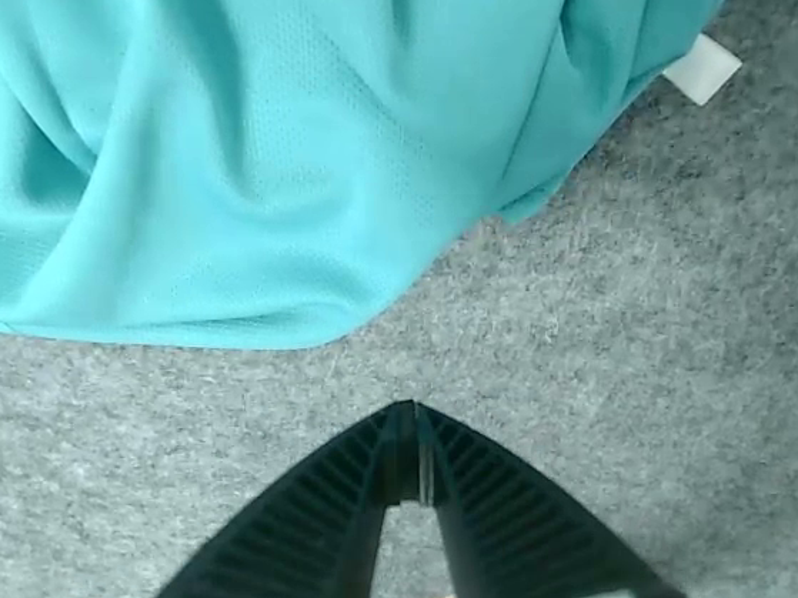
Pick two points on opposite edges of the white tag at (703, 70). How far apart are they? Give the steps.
True size ≈ 1.1 cm
Edges: (687, 54), (721, 87)
Size in the image = √((721 - 687)² + (87 - 54)²) = 47 px
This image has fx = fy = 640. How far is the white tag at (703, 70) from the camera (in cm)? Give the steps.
Distance = focal length · true size / size in the image = 640 · 1.1 / 47 = 15.0 cm
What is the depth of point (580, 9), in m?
0.133
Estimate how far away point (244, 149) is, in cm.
14.5
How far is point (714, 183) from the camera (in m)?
0.176
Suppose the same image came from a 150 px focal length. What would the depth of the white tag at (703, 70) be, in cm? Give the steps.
Distance = focal length · true size / size in the image = 150 · 1.1 / 47 = 3.5 cm
